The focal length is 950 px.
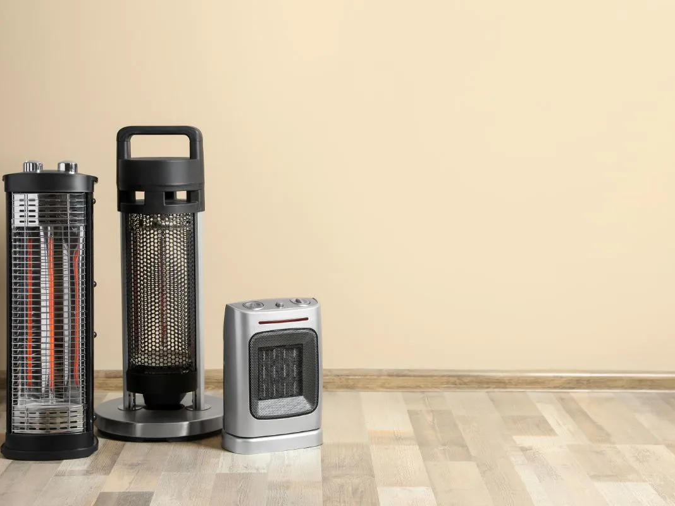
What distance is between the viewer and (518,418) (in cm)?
280

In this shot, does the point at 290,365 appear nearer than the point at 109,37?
Yes

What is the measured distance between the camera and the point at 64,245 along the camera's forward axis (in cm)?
236

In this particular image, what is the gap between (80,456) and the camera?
2.39 m

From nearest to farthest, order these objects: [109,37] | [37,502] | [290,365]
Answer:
[37,502]
[290,365]
[109,37]

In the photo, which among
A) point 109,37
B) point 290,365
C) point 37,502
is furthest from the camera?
point 109,37

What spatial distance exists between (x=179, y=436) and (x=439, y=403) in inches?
33.7

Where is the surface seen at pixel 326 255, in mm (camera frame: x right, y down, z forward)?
(-37, 7, 3072)

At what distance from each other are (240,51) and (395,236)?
77 centimetres

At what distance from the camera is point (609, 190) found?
10.1 ft

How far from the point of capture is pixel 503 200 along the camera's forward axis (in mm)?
3070

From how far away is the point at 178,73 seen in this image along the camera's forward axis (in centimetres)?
299

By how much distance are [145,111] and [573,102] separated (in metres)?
1.36

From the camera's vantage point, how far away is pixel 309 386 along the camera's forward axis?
2494 mm

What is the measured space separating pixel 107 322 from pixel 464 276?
117cm

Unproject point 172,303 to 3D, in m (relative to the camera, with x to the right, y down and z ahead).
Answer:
(-0.45, 0.14, 2.58)

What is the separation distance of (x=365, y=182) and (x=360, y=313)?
1.40 ft

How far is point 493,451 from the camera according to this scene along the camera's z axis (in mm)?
2477

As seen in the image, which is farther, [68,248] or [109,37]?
[109,37]

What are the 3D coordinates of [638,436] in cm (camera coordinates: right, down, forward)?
(83, 51, 264)

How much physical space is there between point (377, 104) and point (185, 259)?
0.86 meters

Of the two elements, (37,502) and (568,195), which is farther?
(568,195)

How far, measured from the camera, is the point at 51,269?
2.36 metres
